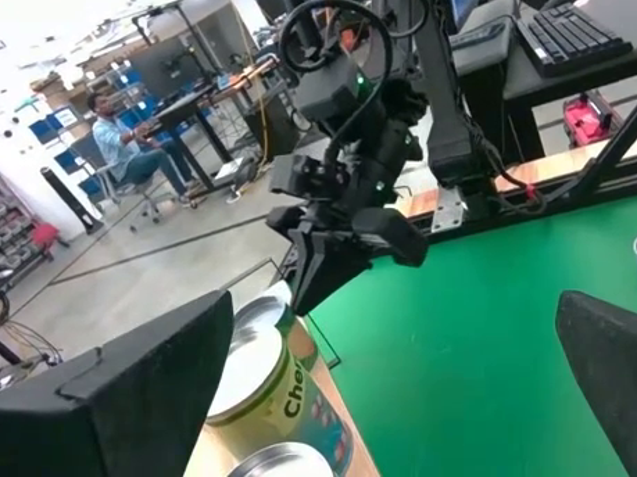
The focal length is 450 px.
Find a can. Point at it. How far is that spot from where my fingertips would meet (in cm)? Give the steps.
Where the fingertips would meet: pixel (398, 310), depth ≈ 11.0 cm
Can: pixel (271, 406), depth ≈ 24.4 cm
Forward = object depth - fingertip depth = 24.4 - 11.0 = 13.4 cm
Right of the fingertips ≈ -5.6 cm
Down from the fingertips ≈ 7.6 cm
Distance = √(forward² + right² + down²) = √(13.4² + (-5.6)² + 7.6²) = 16.4 cm
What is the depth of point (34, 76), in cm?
486.7
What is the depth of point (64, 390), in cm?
6.0
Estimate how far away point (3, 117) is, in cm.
480.2
